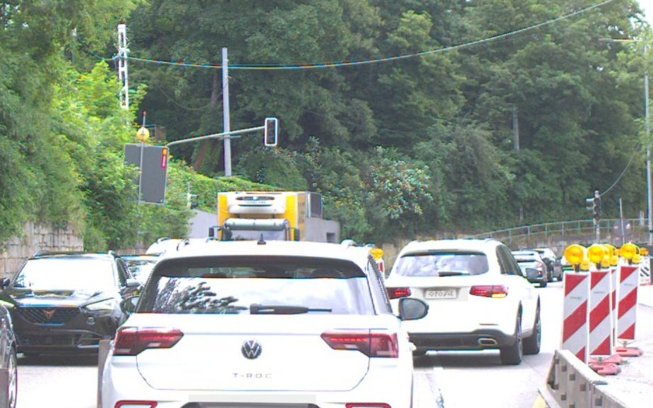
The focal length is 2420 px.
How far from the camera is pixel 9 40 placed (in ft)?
156

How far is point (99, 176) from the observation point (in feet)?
186

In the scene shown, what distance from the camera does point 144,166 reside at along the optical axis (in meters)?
66.8

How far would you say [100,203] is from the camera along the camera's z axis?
55580 millimetres

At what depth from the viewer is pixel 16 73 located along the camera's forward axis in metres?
46.4

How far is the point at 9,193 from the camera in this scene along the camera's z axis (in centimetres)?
4547

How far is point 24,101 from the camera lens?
45.7 metres

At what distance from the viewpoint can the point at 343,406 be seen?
12.7 m

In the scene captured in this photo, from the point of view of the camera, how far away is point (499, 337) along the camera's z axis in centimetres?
3025
